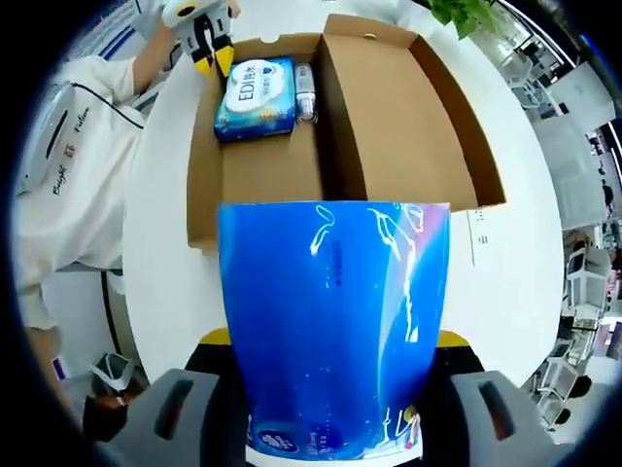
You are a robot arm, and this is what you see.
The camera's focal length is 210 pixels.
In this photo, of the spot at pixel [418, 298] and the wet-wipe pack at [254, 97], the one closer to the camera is the spot at pixel [418, 298].
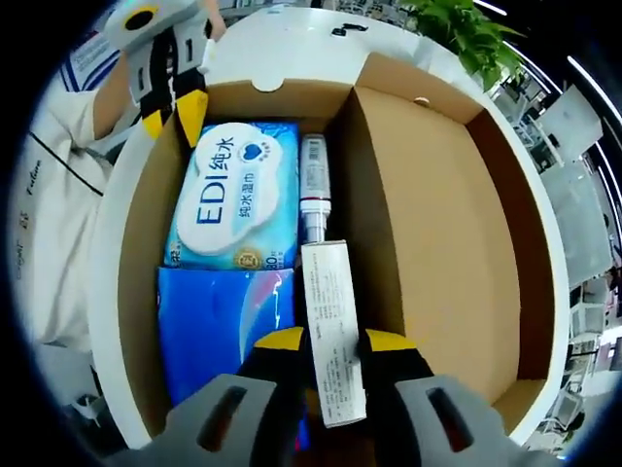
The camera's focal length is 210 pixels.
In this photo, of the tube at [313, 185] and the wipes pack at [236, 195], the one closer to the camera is the wipes pack.
